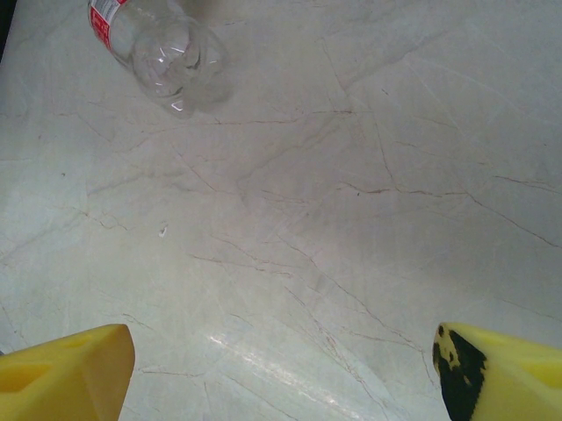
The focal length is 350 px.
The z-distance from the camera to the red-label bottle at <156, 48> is 21.3cm.
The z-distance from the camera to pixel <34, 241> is 32.3cm.
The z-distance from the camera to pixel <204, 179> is 25.2cm.
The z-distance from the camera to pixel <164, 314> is 24.9cm.
